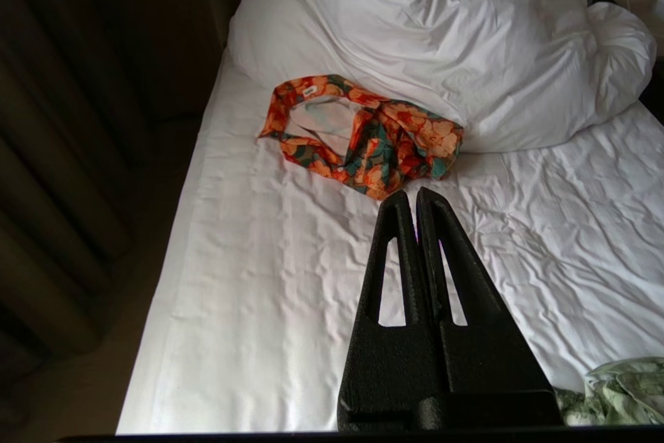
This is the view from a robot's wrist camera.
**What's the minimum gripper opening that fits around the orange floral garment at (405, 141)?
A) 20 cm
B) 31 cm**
A

